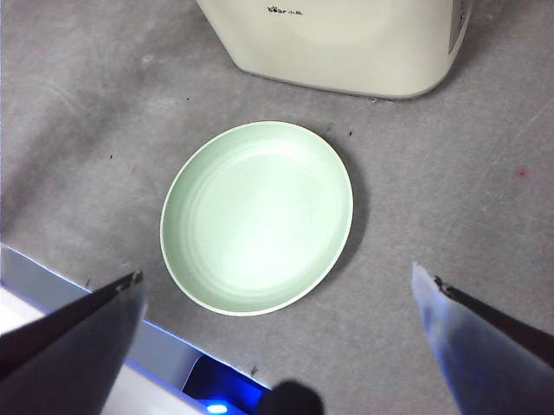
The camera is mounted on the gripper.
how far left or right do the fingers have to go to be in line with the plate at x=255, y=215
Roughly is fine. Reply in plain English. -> My estimate is 3 cm to the left.
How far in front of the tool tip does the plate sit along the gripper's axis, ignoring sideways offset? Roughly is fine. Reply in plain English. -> About 25 cm, forward only.
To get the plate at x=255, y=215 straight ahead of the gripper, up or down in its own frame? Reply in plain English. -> The gripper should go down.
